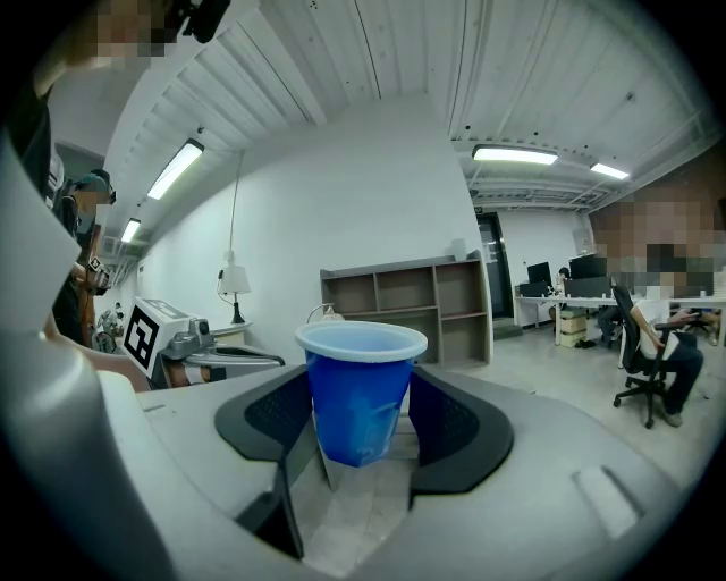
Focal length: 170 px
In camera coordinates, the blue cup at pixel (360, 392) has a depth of 6.9 cm.
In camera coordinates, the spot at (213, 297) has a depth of 139.3 cm.
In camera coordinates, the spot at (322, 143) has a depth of 118.7 cm.
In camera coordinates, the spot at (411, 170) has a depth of 101.0 cm.
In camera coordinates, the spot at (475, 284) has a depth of 86.6 cm.
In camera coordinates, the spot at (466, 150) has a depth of 156.6 cm.
